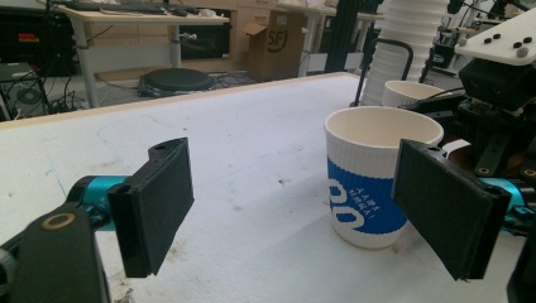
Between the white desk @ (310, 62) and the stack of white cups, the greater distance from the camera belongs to the white desk.
